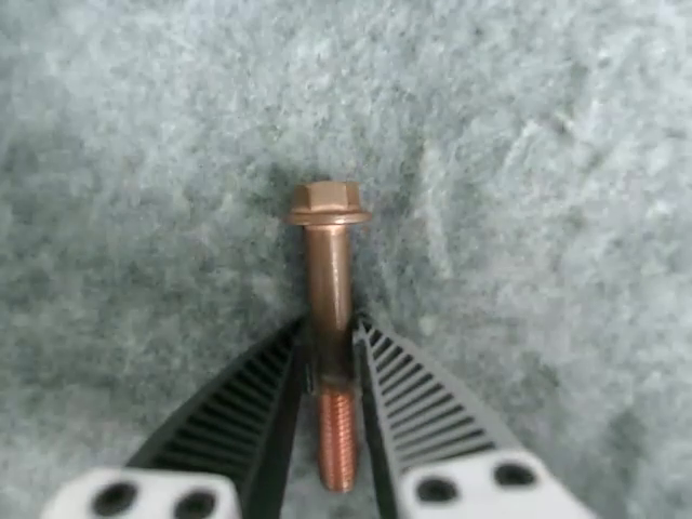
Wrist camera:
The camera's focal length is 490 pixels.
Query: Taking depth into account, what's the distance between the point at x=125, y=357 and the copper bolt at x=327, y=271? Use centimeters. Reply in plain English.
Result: The segment joining the point at x=125, y=357 and the copper bolt at x=327, y=271 has a length of 5.6cm.
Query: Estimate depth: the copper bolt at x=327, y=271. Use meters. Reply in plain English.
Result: From the viewpoint of this photo, the copper bolt at x=327, y=271 is 0.109m away.
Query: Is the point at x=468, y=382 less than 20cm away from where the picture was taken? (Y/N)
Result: Y.
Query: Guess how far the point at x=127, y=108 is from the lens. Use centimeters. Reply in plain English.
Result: From the viewpoint of this photo, the point at x=127, y=108 is 11.8cm away.
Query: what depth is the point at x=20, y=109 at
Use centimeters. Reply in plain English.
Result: The estimated depth of the point at x=20, y=109 from the camera is 11.8cm.
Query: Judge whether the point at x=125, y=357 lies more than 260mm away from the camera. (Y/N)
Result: N.
